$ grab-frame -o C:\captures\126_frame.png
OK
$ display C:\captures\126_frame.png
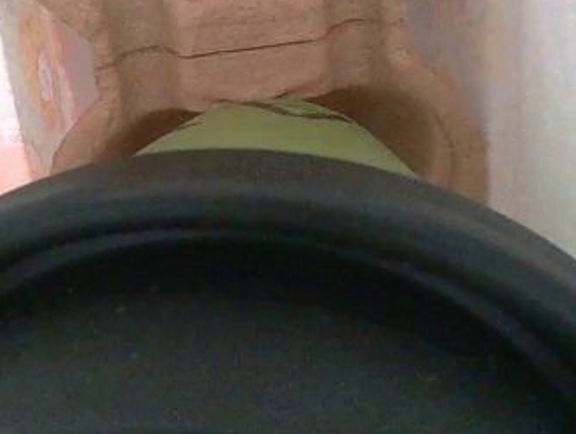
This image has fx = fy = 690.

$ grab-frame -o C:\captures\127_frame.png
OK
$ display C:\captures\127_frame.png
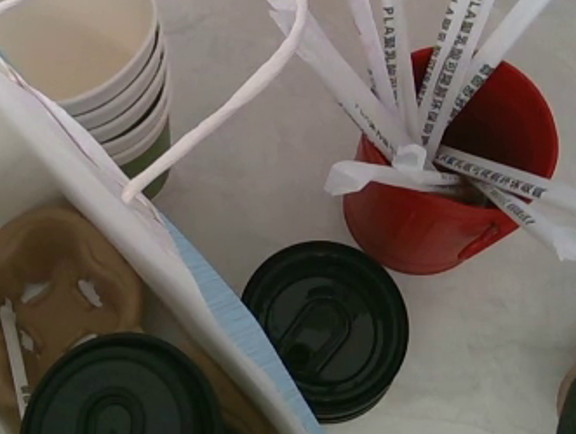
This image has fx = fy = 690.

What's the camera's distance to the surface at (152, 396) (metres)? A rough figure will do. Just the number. 0.29
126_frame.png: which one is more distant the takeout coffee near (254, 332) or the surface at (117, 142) surface at (117, 142)
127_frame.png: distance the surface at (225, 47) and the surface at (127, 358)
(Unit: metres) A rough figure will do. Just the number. 0.28
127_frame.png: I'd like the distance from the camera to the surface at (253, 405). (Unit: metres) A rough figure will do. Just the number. 0.36
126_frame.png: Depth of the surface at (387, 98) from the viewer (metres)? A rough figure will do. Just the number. 0.15
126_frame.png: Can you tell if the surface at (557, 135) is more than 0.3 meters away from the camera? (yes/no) no
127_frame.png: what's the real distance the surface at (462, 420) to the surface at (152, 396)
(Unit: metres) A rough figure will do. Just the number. 0.21
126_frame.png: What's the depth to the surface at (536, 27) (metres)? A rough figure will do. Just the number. 0.16
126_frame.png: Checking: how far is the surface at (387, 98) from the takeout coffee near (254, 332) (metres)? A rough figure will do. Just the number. 0.11
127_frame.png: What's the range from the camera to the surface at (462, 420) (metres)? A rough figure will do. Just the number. 0.42
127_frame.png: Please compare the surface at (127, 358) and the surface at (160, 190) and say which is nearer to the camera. surface at (127, 358)
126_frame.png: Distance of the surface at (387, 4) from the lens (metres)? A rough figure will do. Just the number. 0.15
